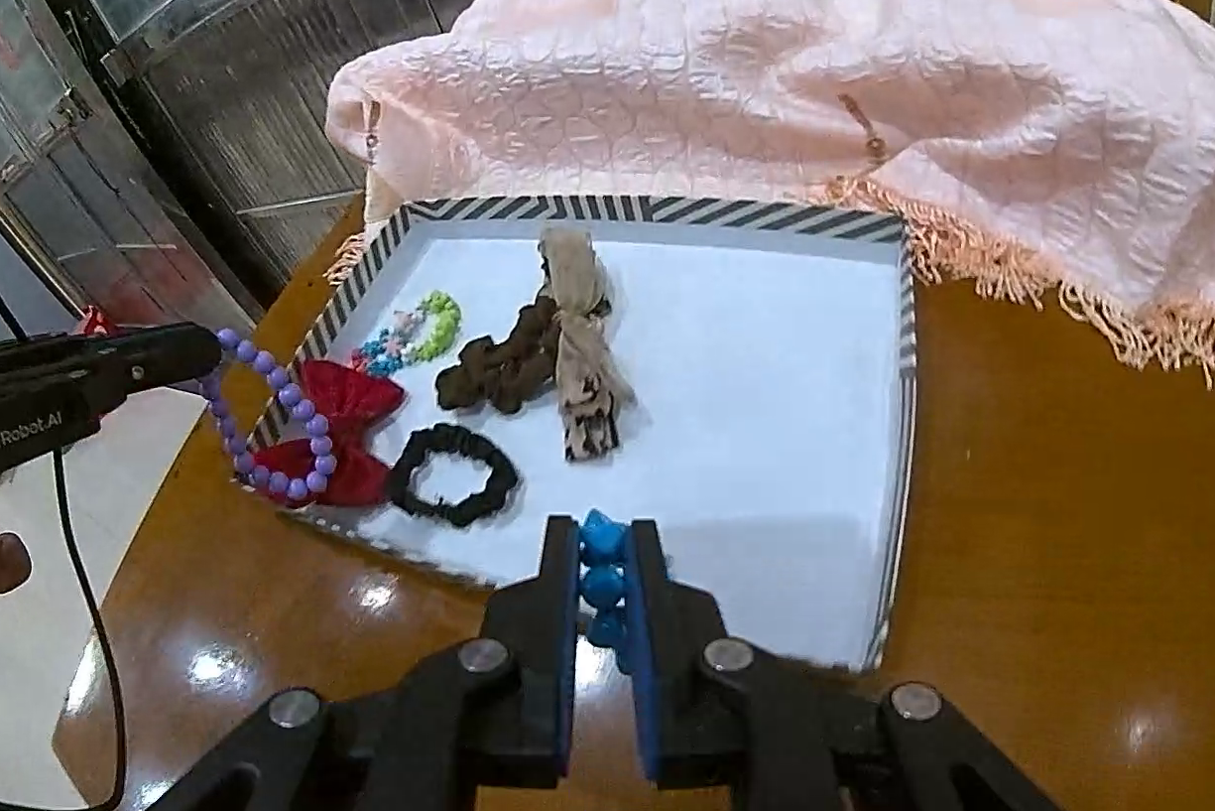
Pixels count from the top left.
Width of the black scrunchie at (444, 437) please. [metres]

That'd be about 0.048 m.

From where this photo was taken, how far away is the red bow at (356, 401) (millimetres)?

Approximately 335 mm.

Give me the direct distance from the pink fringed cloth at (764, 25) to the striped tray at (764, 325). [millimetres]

I'd say 199 mm.

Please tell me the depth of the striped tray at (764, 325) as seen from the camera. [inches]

12.2 in, roughly.

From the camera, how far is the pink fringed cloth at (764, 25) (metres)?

Around 0.330 m.

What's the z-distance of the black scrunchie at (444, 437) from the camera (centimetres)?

The camera is 30.6 cm from the black scrunchie at (444, 437).

